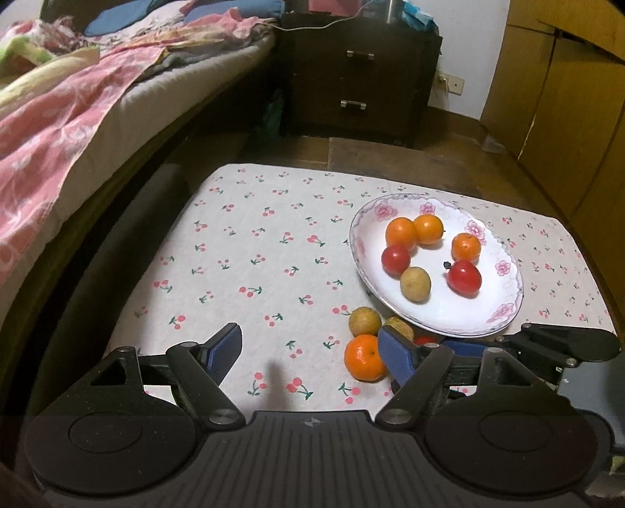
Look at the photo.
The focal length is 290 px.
Would a 1 cm slot accommodate the smaller tomato at column 395, row 256 widthwise? -> No.
Which object has the greater depth, the cherry-print cloth at column 257, row 251 or the yellowish fruit at column 365, row 321? -> cherry-print cloth
Camera distance of the smaller tomato at column 395, row 256? (in cm) Just the number. -> 25.0
between the dark nightstand at column 356, row 78 and the white floral plate at column 450, row 314 which is further from camera -> dark nightstand
